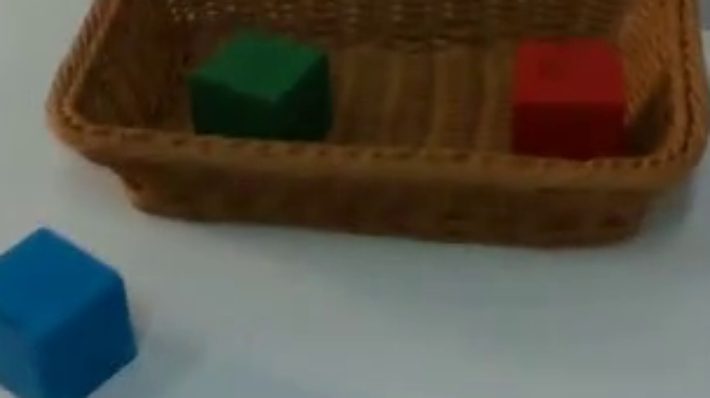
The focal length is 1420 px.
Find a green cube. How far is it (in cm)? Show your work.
Pixel: (263, 87)
Edge pixels: (190, 85), (329, 85)
Span in pixels = 329 - 190 = 139 px
Actual span ≈ 6.6 cm
Depth = focal length · actual span / span in pixels = 1420 · 6.6 / 139 = 67.4 cm
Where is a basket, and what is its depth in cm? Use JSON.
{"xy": [420, 12], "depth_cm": 75.7}
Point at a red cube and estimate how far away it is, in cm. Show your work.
Pixel: (570, 83)
Edge pixels: (514, 99), (624, 99)
Span in pixels = 624 - 514 = 110 px
Actual span ≈ 4.8 cm
Depth = focal length · actual span / span in pixels = 1420 · 4.8 / 110 = 62.0 cm
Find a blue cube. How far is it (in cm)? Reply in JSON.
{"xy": [45, 310], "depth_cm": 57.1}
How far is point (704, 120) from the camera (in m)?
0.614
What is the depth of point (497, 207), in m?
0.629
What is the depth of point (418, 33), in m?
0.761
